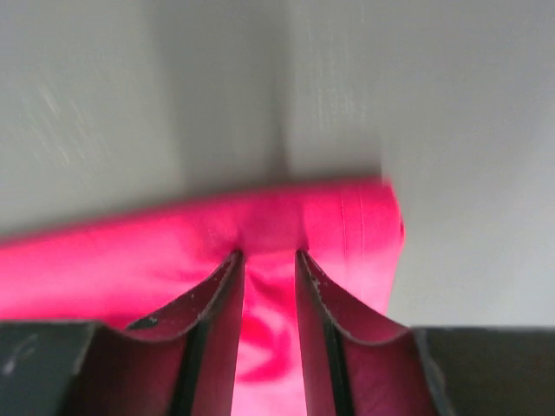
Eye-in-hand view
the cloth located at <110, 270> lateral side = left
